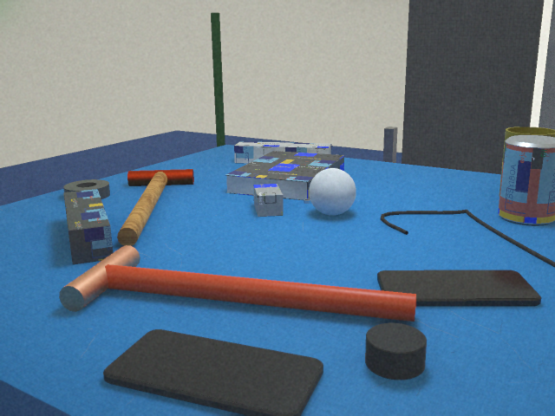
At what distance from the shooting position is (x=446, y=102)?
2.524 metres

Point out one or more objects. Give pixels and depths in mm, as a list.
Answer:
- phone [461,288]: 567 mm
- hammer [231,289]: 548 mm
- box [268,200]: 816 mm

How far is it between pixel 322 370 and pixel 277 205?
0.405 m

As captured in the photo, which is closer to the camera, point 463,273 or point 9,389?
point 9,389

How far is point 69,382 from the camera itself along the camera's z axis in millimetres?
438

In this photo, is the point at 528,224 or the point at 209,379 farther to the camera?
the point at 528,224

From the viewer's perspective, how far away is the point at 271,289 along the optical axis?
0.540 metres

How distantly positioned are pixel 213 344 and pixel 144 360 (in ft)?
0.186

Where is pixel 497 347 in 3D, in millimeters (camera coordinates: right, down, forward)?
(181, 115, 475)

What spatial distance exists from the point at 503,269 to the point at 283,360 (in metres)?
0.288

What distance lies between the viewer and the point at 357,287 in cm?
59.2

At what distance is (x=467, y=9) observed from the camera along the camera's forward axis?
237.9cm

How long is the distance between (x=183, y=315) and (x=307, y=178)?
16.58 inches

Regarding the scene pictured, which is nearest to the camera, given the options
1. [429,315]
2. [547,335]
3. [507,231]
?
[547,335]

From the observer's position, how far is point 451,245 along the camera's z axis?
0.701 meters

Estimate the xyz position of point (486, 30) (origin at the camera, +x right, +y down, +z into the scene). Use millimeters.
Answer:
(855, -724, 2361)

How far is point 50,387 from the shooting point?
0.431 metres

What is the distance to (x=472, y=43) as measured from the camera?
2405 millimetres
